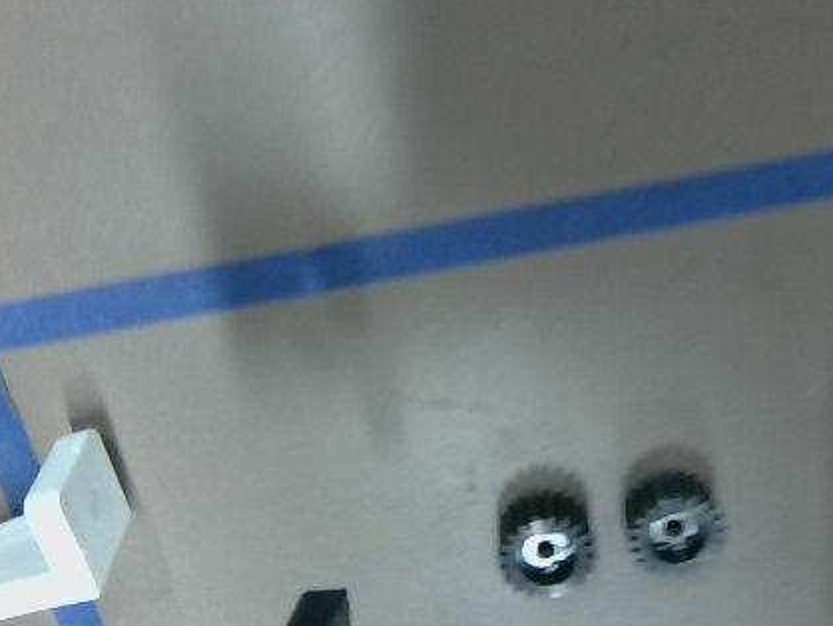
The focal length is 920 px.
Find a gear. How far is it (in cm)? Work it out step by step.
Location: (545, 533)
Endpoints: (546, 491), (546, 593)
Apparent size = 593 − 491 = 102 px
Physical size ≈ 2.3 cm
Distance = focal length × physical size / apparent size = 920 × 2.3 / 102 = 20.7 cm
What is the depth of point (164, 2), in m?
0.169
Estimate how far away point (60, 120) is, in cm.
17.5
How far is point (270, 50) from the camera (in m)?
0.173
